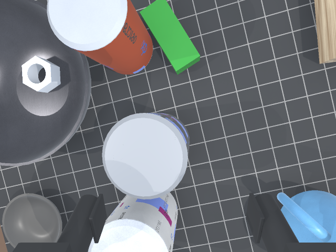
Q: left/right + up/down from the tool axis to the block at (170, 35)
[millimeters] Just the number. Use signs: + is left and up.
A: [+6, +90]
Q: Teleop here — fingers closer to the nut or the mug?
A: mug
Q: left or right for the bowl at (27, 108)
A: left
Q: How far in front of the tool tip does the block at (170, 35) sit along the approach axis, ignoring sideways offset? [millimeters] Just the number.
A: 175
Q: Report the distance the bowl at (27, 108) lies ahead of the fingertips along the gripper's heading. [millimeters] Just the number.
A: 180
